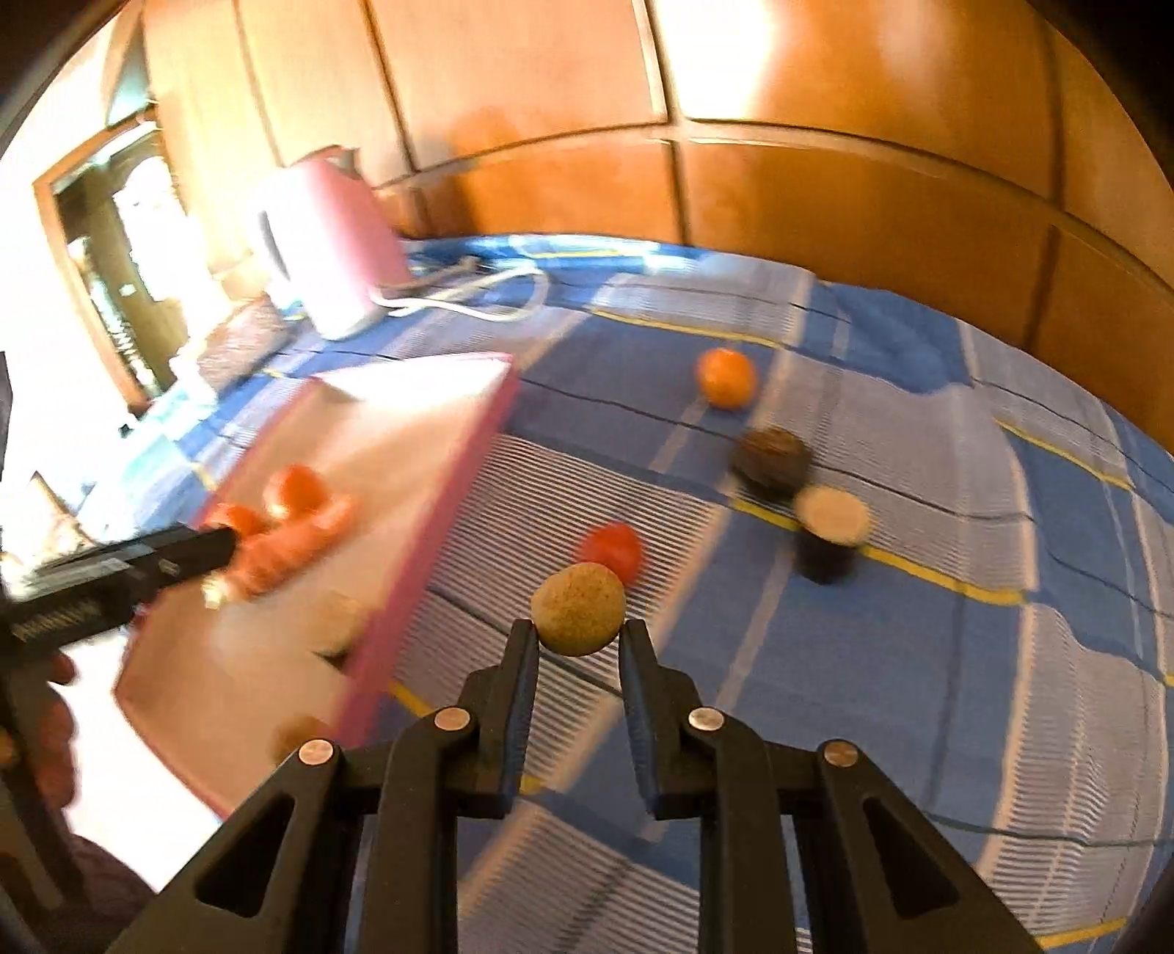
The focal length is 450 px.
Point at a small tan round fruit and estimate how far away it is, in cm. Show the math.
Position in the image: (577, 610)
Edge pixels: (561, 571), (600, 648)
Span in the image = sqrt((600 - 561)**2 + (648 - 571)**2) = 86 px
Physical span ~ 2.3 cm
Depth = focal length * physical span / span in the image = 450 * 2.3 / 86 = 12.0 cm
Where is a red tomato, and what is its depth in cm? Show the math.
Position in the image: (613, 544)
Edge pixels: (587, 534), (642, 563)
Span in the image = sqrt((642 - 587)**2 + (563 - 534)**2) = 62 px
Physical span ~ 2.6 cm
Depth = focal length * physical span / span in the image = 450 * 2.6 / 62 = 18.9 cm
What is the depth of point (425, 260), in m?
0.568
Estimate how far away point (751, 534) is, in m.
0.201
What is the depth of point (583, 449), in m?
0.256
